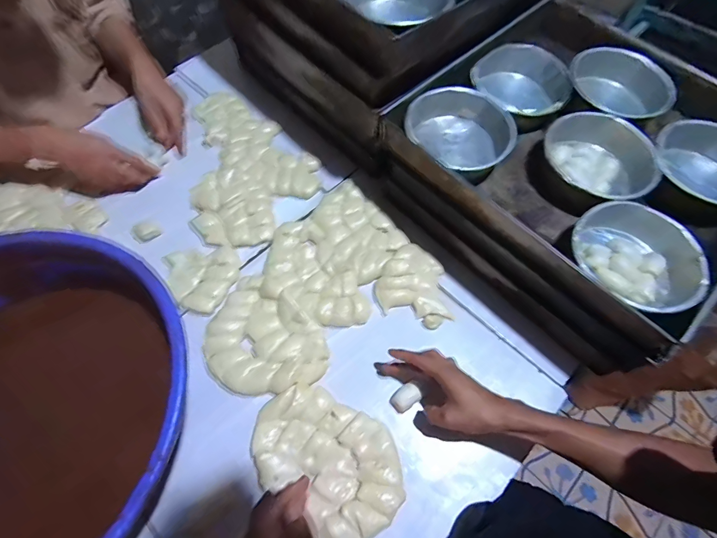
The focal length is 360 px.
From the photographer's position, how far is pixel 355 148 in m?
0.661

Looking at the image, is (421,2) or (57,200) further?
(57,200)

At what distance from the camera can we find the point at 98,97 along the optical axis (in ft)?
2.440

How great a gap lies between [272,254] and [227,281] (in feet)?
0.277

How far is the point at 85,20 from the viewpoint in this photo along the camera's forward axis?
0.683 metres

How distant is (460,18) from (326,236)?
377 millimetres

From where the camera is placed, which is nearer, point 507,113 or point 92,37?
point 507,113

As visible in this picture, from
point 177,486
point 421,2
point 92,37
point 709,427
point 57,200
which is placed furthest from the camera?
point 709,427

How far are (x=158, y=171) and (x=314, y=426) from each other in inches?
21.53

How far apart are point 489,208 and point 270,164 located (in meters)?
0.408

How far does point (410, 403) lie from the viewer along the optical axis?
49.2cm

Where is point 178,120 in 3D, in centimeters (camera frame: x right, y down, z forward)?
(-33.8, -27.7, 67.9)

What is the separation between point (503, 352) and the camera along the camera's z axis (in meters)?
0.547

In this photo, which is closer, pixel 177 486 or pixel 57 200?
pixel 177 486

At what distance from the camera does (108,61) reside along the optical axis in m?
0.760

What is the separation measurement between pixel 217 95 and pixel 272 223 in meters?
0.337

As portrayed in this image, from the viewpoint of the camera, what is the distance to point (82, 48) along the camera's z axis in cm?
69.3

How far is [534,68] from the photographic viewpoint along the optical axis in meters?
0.614

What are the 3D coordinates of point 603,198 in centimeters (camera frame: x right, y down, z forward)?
(32.7, -9.4, 48.4)

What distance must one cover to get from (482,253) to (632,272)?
18.6 centimetres

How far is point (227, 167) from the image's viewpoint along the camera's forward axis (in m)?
0.682

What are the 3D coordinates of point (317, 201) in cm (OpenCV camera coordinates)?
(-7.4, -12.1, 65.5)

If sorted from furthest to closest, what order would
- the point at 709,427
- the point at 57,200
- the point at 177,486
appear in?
the point at 709,427 > the point at 57,200 > the point at 177,486
